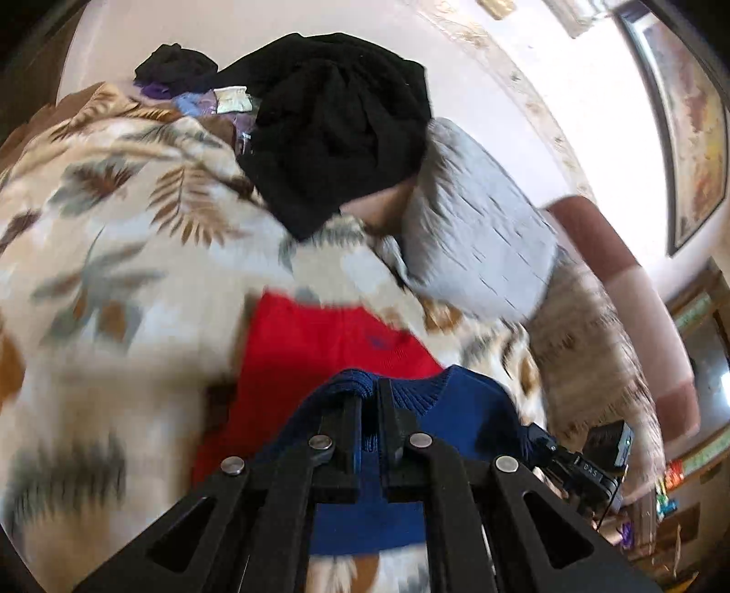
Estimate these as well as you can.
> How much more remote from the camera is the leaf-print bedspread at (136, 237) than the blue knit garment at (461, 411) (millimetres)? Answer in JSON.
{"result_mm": 69}
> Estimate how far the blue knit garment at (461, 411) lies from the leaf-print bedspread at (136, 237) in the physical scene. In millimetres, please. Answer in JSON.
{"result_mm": 364}
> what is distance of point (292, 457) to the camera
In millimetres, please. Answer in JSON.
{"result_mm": 70}
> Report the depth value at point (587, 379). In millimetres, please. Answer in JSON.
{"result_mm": 595}
